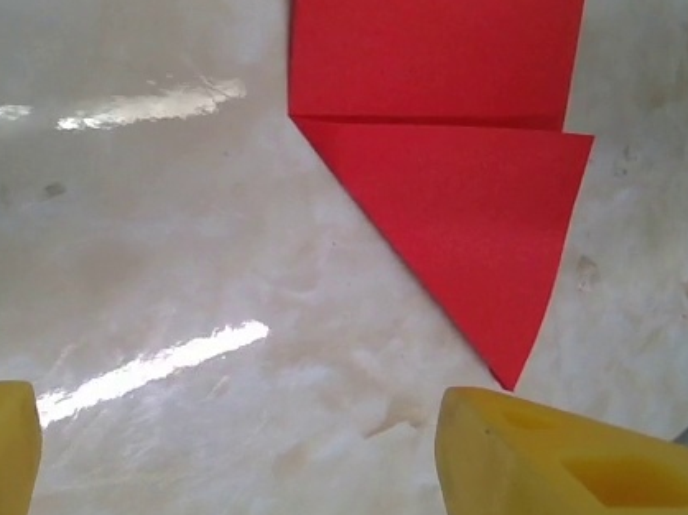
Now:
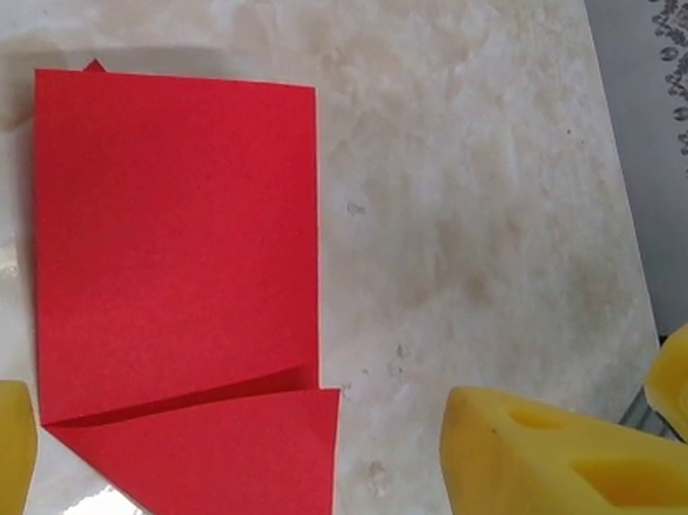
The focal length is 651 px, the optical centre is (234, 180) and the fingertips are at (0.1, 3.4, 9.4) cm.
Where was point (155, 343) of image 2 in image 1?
[408, 53]
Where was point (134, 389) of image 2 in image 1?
[380, 98]
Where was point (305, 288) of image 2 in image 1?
[568, 29]
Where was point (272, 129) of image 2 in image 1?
out of view
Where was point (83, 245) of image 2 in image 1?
out of view
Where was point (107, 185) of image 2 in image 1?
out of view
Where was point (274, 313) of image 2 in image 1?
[532, 49]
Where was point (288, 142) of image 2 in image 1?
out of view
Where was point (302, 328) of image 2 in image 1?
[556, 73]
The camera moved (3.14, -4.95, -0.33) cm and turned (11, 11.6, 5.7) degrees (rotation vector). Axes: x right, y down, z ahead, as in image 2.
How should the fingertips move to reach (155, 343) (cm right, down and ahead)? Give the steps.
Match in image 1: (408, 53)
Lens distortion: small
With the camera's turn undone = (408, 53) rotated by (-11, -11.6, -5.7) degrees = (263, 172)
Shift in y = 172 - 343 = -171 px
Pixels from centre = 172 - 180 = -8 px
Depth = (focal length × move down - pixels from centre × move ahead) / shift = (651 × (-4.95) - (-8) × (-0.33)) / (-171) = (-3222.45 - 2.64) / (-171) = -3225.09 / (-171) = 18.9 cm
Right of the camera = (x - centre x) × depth / focal length = (155 - 234) × 18.9 / 651 = -2.3 cm
Down from the camera = (y - centre y) × depth / focal length = (343 - 180) × 18.9 / 651 = 4.7 cm
Offset = (right, down, depth) - fingertips = (-2.3, 4.7, 18.9) - (0.1, 3.4, 9.4) = (-2.4, 1.3, 9.5) cm
Between the fingers? no
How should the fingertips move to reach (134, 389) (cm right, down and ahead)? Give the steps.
Match in image 1: (380, 98)
Lens distortion: small
With the camera's turn undone = (380, 98) rotated by (-11, -11.6, -5.7) degrees = (243, 217)
Shift in y = 217 - 389 = -172 px
Pixels from centre = 217 - 180 = 37 px
Depth = (focal length × move down - pixels from centre × move ahead) / shift = (651 × (-4.95) - 37 × (-0.33)) / (-172) = (-3222.45 - (-12.21)) / (-172) = -3210.24 / (-172) = 18.7 cm
Right of the camera = (x - centre x) × depth / focal length = (134 - 234) × 18.7 / 651 = -2.9 cm
Down from the camera = (y - centre y) × depth / focal length = (389 - 180) × 18.7 / 651 = 6.0 cm
Offset = (right, down, depth) - fingertips = (-2.9, 6.0, 18.7) - (0.1, 3.4, 9.4) = (-3.0, 2.6, 9.3) cm
Between the fingers? no
